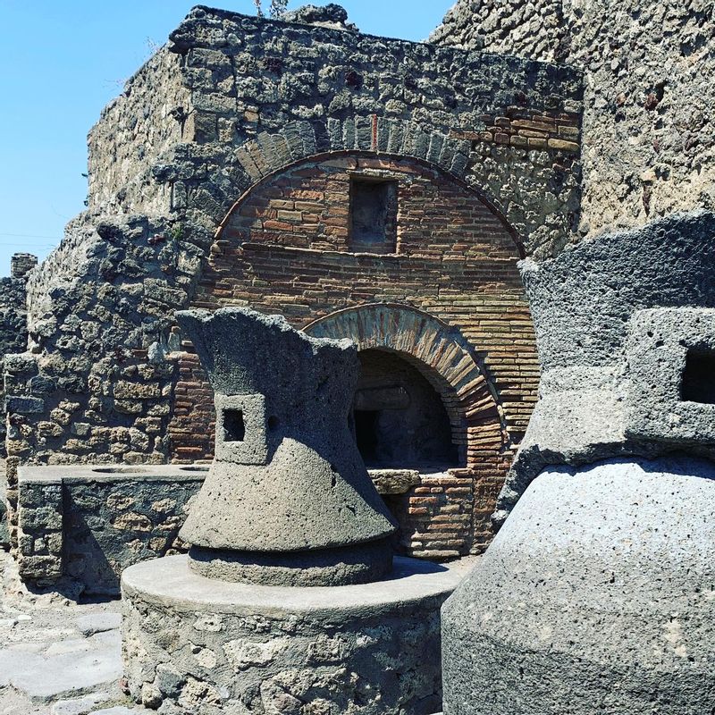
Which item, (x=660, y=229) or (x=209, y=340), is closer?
(x=660, y=229)

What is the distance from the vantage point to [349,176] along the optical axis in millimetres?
8398

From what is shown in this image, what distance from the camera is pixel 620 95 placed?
8.52 meters

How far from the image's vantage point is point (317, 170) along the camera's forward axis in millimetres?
8297

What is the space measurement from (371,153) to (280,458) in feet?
14.2

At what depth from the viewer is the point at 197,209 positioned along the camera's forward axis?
7.98 m

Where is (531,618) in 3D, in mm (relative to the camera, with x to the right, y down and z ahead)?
(422, 634, 2469)

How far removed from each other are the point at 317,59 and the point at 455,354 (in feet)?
8.79

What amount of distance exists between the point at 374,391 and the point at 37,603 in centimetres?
348

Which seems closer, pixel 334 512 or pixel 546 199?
pixel 334 512

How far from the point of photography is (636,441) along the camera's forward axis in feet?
8.28

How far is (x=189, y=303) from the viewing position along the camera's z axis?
7.94m

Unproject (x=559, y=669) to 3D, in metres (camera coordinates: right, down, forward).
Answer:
(0.47, 0.73, 2.37)

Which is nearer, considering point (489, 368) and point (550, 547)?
point (550, 547)

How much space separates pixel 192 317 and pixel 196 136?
3504 mm

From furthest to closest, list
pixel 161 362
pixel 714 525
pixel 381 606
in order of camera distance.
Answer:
pixel 161 362 > pixel 381 606 > pixel 714 525

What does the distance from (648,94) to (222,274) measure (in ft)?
12.1

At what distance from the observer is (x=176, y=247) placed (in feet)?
26.0

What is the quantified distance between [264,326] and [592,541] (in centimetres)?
253

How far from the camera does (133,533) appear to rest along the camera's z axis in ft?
22.4

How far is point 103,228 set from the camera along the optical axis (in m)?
7.79

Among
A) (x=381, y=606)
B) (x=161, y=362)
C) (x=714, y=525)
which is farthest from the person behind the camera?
(x=161, y=362)

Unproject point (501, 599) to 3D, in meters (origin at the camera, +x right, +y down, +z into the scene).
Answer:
(0.36, 0.61, 2.57)
